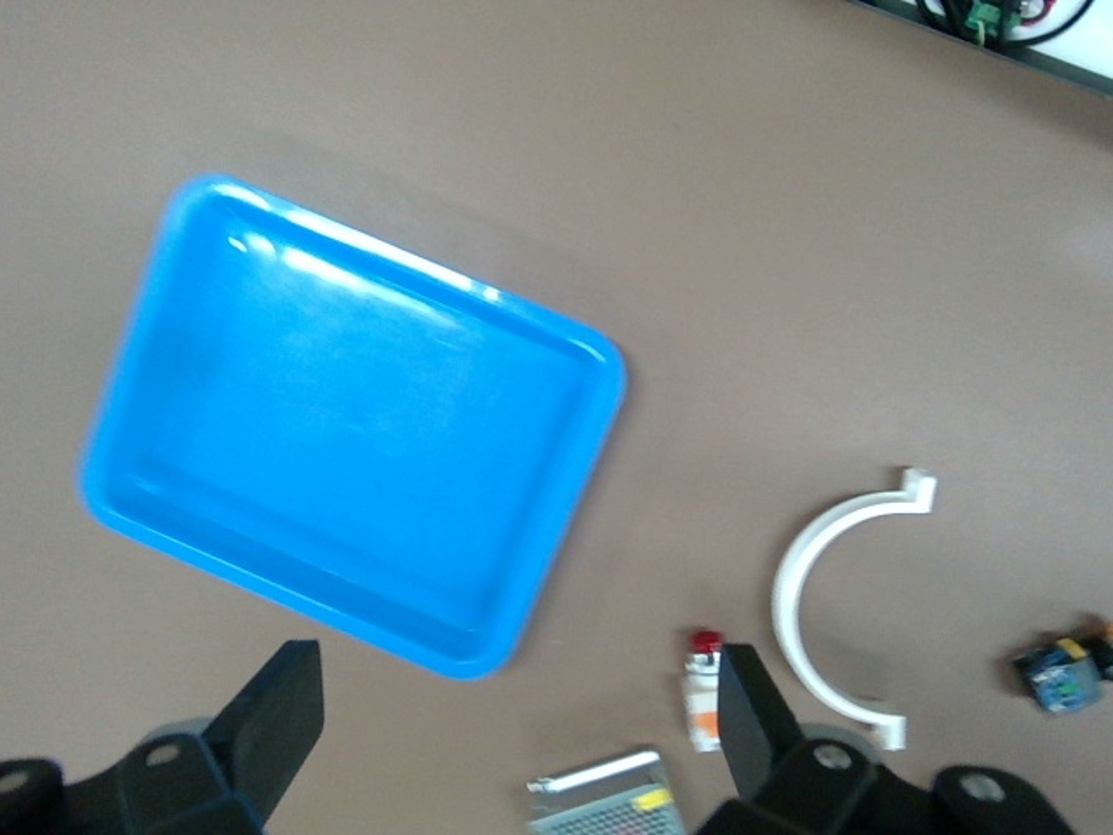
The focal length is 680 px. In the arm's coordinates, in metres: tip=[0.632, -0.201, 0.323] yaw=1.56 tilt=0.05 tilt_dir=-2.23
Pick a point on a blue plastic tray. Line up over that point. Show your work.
Blue plastic tray: pixel (176, 348)
Where the gripper would land: (564, 490)
Offset right in the picture ≈ -0.282 m
Offset up in the picture ≈ 0.104 m
Picture right, in the arm's axes = (cos(yaw), sin(yaw)) = (cos(1.56), sin(1.56)) = (0.011, 1.000)
Picture up, in the arm's axes = (-sin(yaw), cos(yaw)) = (-1.000, 0.011)
Move = offset right * picture right + offset up * picture up = -0.282 * (0.011, 1.000) + 0.104 * (-1.000, 0.011) = (-0.107, -0.281) m
New position = tip + move = (0.632, -0.201) + (-0.107, -0.281) = (0.525, -0.482) m
Length of the move = sqrt((-0.107)^2 + (-0.281)^2) = 0.301 m
Already lined up (within 0.02 m)? 0.301 >= 0.02, so no
